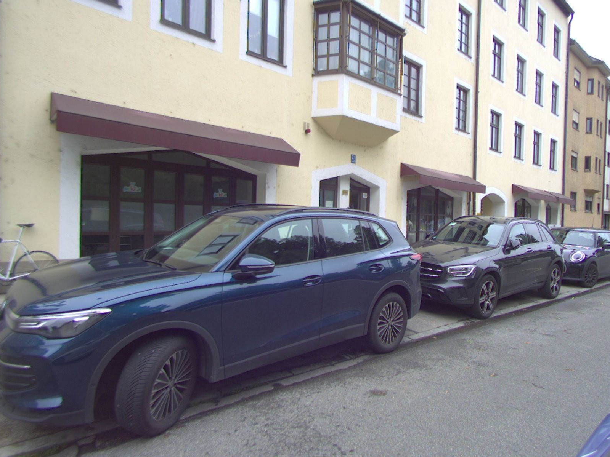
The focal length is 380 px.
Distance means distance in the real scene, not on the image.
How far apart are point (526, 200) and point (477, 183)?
835 cm

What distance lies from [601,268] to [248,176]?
30.4ft

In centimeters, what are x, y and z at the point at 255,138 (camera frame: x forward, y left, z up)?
(866, 113, 197)

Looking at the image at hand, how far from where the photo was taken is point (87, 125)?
6.28 m

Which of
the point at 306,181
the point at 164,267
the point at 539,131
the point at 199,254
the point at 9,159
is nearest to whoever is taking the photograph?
the point at 164,267

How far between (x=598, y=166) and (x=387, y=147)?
24.3m

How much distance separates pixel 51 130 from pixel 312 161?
5.95 m

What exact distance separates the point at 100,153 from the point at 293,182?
176 inches

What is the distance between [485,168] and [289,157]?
1185cm

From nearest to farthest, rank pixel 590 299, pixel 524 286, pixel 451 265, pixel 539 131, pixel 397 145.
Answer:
pixel 451 265, pixel 524 286, pixel 590 299, pixel 397 145, pixel 539 131

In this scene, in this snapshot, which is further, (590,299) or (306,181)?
(306,181)

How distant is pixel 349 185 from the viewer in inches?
464

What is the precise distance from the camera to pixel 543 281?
738 centimetres

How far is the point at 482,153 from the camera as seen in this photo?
16.8 metres

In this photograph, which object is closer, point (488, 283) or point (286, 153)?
point (488, 283)

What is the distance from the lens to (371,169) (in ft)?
39.3

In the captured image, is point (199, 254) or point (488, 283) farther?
point (488, 283)

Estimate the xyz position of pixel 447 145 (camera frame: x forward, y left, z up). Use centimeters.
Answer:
(1490, -568, 319)

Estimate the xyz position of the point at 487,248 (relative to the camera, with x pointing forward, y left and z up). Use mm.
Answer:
(6287, -3081, -328)

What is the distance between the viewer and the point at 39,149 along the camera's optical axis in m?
6.55

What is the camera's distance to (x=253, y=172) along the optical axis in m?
9.61

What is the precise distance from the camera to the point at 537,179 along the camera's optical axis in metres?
21.0

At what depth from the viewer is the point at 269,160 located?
8563 millimetres
